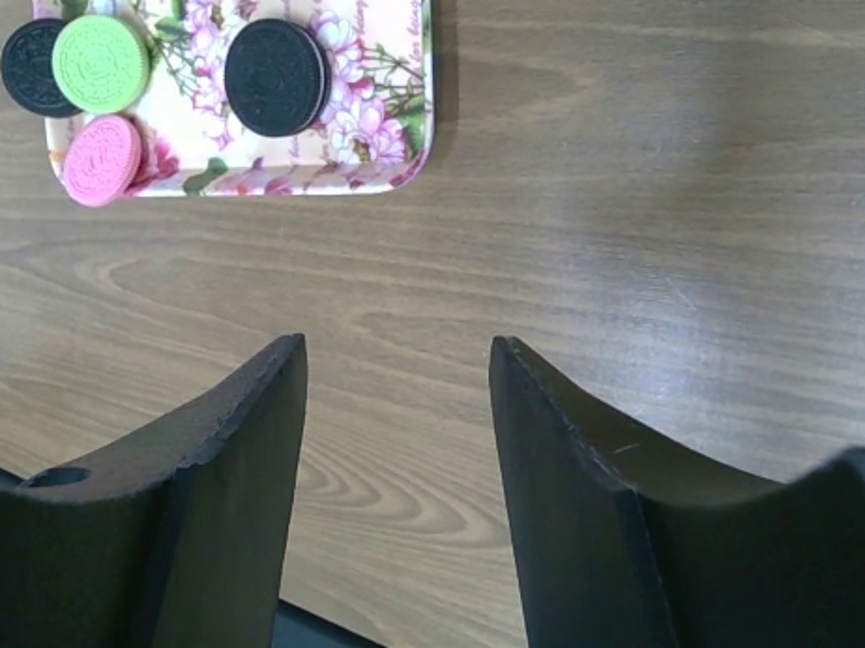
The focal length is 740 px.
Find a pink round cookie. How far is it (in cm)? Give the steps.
Location: (102, 162)
Edge pixels: (82, 202), (124, 118)
Apparent size = √((124 − 82)² + (202 − 118)²) = 94 px
Real size ≈ 4.3 cm
Distance = focal length × real size / apparent size = 740 × 4.3 / 94 = 33.9 cm
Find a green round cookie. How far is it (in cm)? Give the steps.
Location: (102, 58)
Edge pixels: (65, 28), (136, 100)
Apparent size = √((136 − 65)² + (100 − 28)²) = 101 px
Real size ≈ 4.6 cm
Distance = focal length × real size / apparent size = 740 × 4.6 / 101 = 33.7 cm
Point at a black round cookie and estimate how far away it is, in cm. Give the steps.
Location: (276, 72)
Edge pixels: (277, 19), (277, 137)
Apparent size = 137 − 19 = 118 px
Real size ≈ 4.5 cm
Distance = focal length × real size / apparent size = 740 × 4.5 / 118 = 28.2 cm
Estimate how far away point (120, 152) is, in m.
0.33
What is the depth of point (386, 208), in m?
0.29
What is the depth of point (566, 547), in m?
0.08
